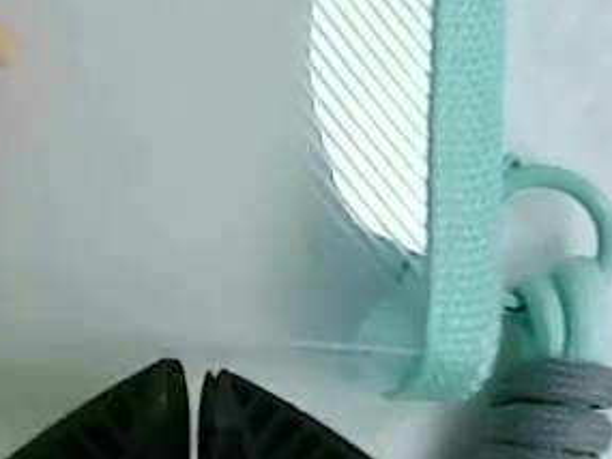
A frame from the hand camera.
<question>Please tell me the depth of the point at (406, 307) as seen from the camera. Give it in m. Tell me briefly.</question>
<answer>The distance from the camera to the point at (406, 307) is 0.172 m.</answer>
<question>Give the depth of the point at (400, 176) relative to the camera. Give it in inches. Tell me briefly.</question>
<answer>The range from the camera to the point at (400, 176) is 7.1 in.</answer>
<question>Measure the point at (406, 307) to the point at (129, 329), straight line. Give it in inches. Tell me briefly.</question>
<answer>The estimated distance from the point at (129, 329) to the point at (406, 307) is 1.9 in.</answer>
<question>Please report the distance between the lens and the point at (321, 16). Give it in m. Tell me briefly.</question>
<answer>In camera coordinates, the point at (321, 16) has a depth of 0.181 m.</answer>
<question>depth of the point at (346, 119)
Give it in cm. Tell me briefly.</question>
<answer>Measured from the camera, the point at (346, 119) is 18.0 cm away.</answer>
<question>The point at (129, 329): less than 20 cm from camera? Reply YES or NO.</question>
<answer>YES.</answer>
